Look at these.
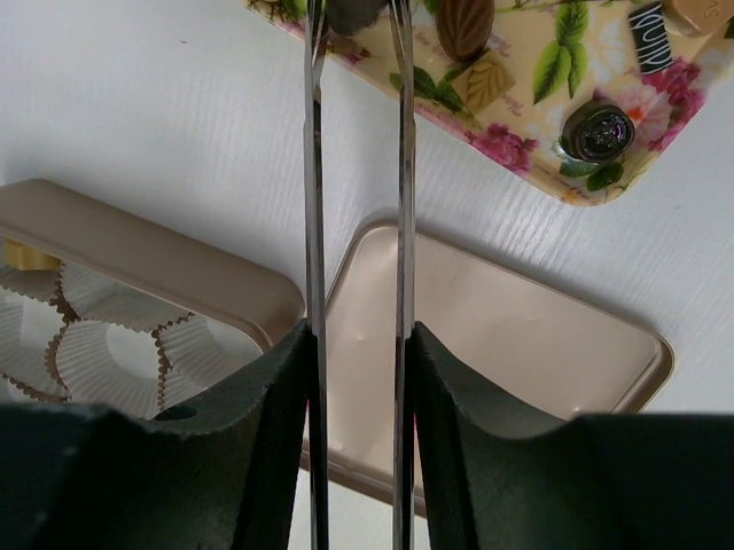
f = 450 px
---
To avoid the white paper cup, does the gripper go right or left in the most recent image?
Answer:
Right.
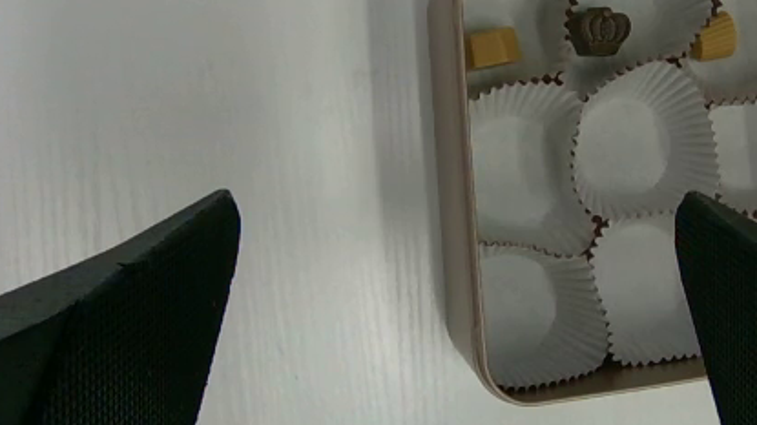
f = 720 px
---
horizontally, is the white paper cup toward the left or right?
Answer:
Right.
